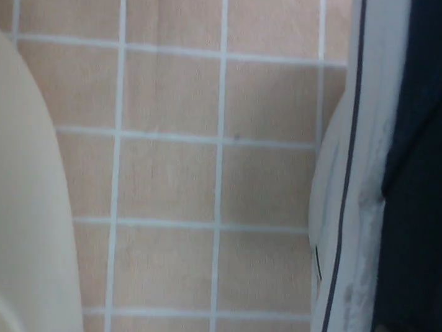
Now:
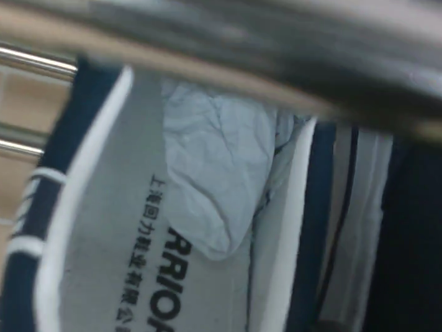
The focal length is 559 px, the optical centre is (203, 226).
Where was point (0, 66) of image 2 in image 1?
out of view
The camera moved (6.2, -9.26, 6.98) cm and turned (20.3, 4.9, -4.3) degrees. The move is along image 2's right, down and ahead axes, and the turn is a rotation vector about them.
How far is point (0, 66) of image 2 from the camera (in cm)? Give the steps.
Same point in image 1: out of view, so can't triangulate
Depth: about 27.8 cm
